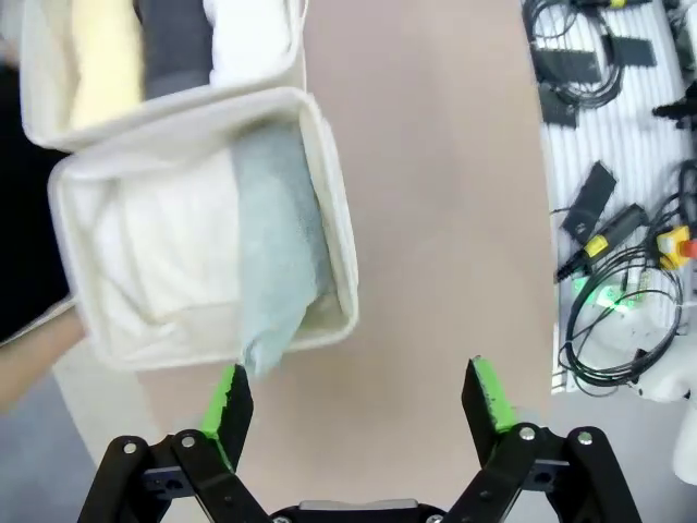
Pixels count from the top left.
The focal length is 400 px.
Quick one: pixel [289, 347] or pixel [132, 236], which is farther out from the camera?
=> pixel [132, 236]
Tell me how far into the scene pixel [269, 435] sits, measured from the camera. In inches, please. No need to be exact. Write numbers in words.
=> twenty inches
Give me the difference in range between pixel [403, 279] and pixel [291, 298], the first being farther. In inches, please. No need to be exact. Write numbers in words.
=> six inches
